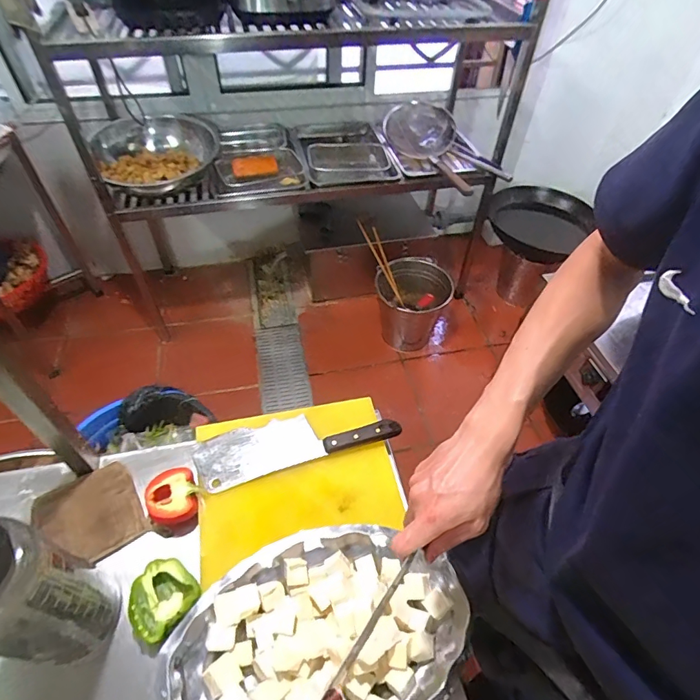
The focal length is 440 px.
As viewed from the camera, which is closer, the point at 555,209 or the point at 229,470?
the point at 229,470

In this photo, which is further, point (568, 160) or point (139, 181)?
point (568, 160)

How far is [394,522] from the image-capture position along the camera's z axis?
2.022 ft

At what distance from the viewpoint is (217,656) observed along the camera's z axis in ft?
1.678

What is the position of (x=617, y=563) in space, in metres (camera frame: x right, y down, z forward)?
(0.188, 0.150, 0.308)

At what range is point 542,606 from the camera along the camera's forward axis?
426mm

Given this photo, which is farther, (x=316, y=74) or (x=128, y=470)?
(x=316, y=74)

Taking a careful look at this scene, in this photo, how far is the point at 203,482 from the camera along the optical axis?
2.168 feet

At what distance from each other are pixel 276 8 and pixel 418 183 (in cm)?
71.1

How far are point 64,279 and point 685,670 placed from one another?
87.09 inches

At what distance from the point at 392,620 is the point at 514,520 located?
0.188m

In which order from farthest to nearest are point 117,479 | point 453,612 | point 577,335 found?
point 117,479 → point 453,612 → point 577,335

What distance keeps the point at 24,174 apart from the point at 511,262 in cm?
203.0

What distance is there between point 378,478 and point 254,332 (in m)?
1.379

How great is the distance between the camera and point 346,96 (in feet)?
6.078

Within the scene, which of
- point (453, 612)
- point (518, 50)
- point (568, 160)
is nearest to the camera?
point (453, 612)

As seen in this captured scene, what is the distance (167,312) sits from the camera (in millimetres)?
1985

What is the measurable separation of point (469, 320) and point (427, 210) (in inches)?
24.48

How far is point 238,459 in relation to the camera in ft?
2.243

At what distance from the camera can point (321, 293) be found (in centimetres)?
206.4

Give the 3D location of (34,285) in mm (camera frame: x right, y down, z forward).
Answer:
(-1219, -251, 1693)

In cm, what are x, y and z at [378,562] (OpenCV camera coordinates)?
(3.8, 28.6, 59.1)

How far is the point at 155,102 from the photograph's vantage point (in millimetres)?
1572
